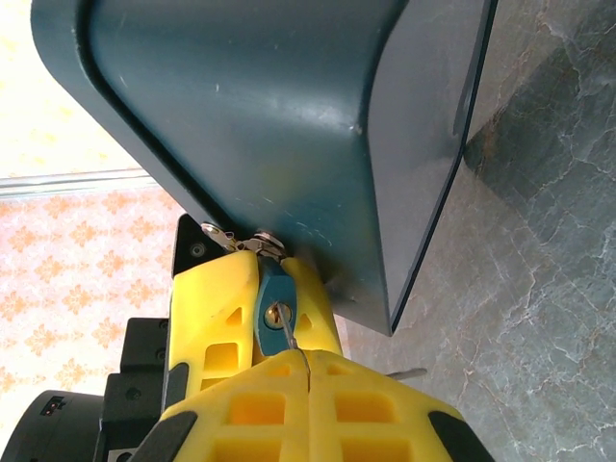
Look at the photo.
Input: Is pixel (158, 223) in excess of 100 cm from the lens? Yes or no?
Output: no
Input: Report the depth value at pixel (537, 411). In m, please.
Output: 0.183 m
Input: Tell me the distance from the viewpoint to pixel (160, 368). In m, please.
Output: 0.159 m
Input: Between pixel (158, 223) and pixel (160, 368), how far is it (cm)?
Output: 72.5 cm
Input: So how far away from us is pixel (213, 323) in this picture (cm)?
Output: 10.8 cm
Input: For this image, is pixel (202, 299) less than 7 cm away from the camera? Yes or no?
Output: no
